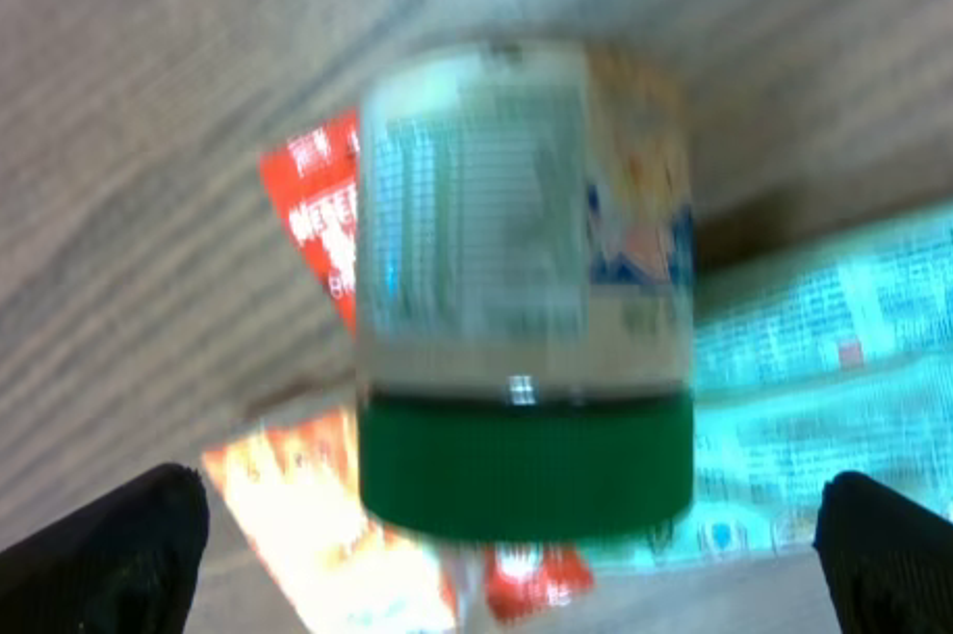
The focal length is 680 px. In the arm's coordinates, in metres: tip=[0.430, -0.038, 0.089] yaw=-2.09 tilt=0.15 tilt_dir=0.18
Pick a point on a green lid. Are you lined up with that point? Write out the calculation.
Green lid: at (544, 474)
Going straight down, the gripper lands at: (524, 451)
Gap right in the image ≈ 0.003 m
Gap up in the image ≈ -0.004 m
Image right, in the arm's axes = (cos(yaw), sin(yaw)) = (cos(-2.09), sin(-2.09)) = (-0.496, -0.868)
Image up, in the arm's axes = (-sin(yaw), cos(yaw)) = (0.868, -0.496)
Move = gap right × image right + gap up × image up = 0.003 × (-0.496, -0.868) + (-0.004) × (0.868, -0.496) = (-0.005, -0.001) m
Target = tip + move = (0.430, -0.038) + (-0.005, -0.001) = (0.425, -0.039) m
Length of the move = √((-0.005)² + (-0.001)²) = 0.005 m
Lined up (within 0.02 m)? 0.005 < 0.02, so yes
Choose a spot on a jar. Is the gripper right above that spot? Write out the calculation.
Jar: at (525, 248)
Going straight down, the gripper lands at: (524, 451)
Gap right in the image ≈ 0.000 m
Gap up in the image ≈ 0.031 m
Image right, in the arm's axes = (cos(yaw), sin(yaw)) = (cos(-2.09), sin(-2.09)) = (-0.496, -0.868)
Image up, in the arm's axes = (-sin(yaw), cos(yaw)) = (0.868, -0.496)
Move = gap right × image right + gap up × image up = 0.000 × (-0.496, -0.868) + 0.031 × (0.868, -0.496) = (0.027, -0.015) m
Target = tip + move = (0.430, -0.038) + (0.027, -0.015) = (0.457, -0.053) m
Length of the move = √(0.027² + (-0.015)²) = 0.031 m
Lined up (within 0.02 m)? 0.031 ≥ 0.02, so no
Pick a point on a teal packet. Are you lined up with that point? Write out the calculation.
Teal packet: at (877, 333)
Going straight down, the gripper lands at: (524, 451)
Gap right in the image ≈ 0.077 m
Gap up in the image ≈ -0.001 m
Image right, in the arm's axes = (cos(yaw), sin(yaw)) = (cos(-2.09), sin(-2.09)) = (-0.496, -0.868)
Image up, in the arm's axes = (-sin(yaw), cos(yaw)) = (0.868, -0.496)
Move = gap right × image right + gap up × image up = 0.077 × (-0.496, -0.868) + (-0.001) × (0.868, -0.496) = (-0.039, -0.066) m
Target = tip + move = (0.430, -0.038) + (-0.039, -0.066) = (0.391, -0.104) m
Length of the move = √((-0.039)² + (-0.066)²) = 0.077 m
Lined up (within 0.02 m)? 0.077 ≥ 0.02, so no
